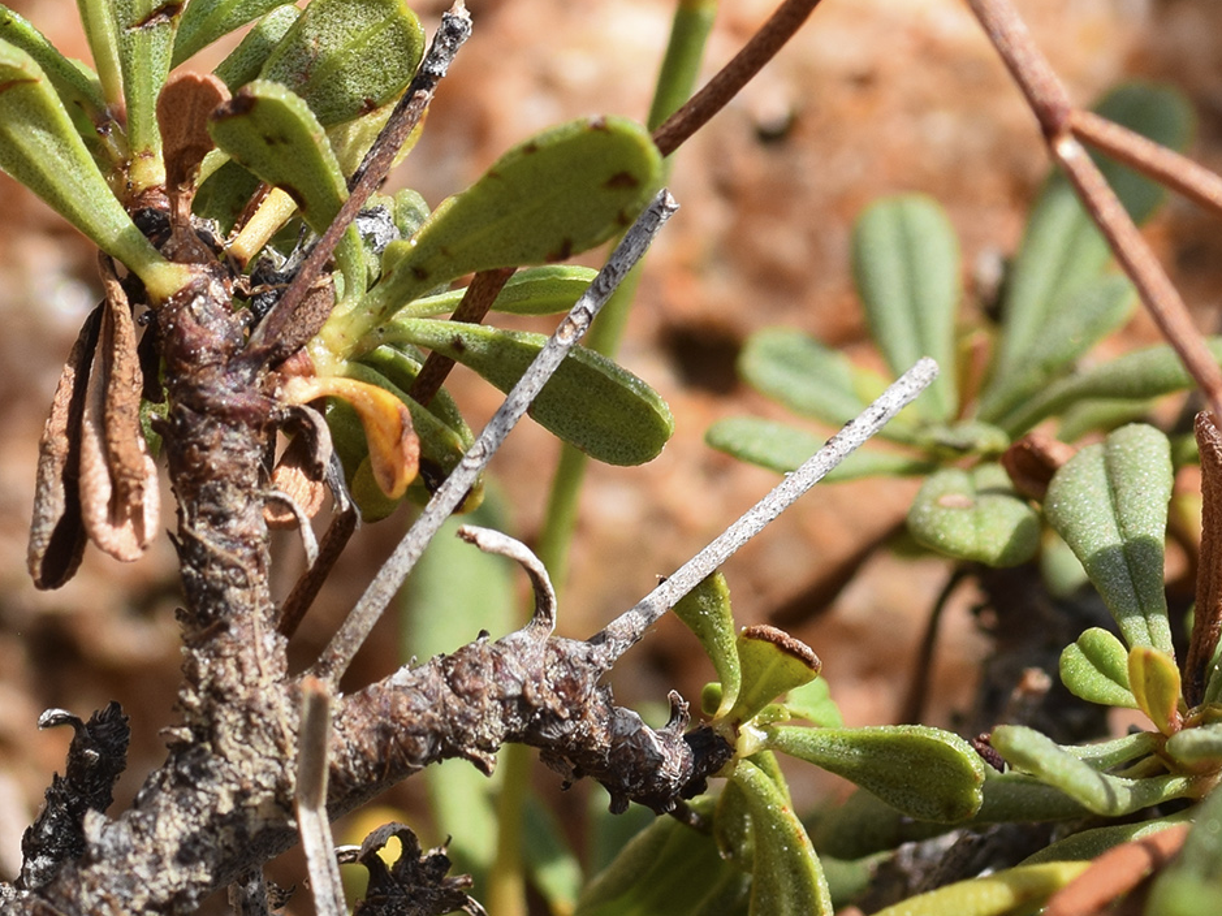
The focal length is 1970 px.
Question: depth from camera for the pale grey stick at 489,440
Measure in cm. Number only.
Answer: 9.2

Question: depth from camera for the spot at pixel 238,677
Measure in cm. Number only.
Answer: 8.9

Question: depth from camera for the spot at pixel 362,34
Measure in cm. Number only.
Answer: 9.5

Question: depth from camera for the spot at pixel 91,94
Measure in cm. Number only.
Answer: 10.1

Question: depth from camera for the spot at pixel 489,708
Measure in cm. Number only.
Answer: 9.0

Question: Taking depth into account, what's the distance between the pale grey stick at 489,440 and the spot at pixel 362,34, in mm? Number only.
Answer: 20

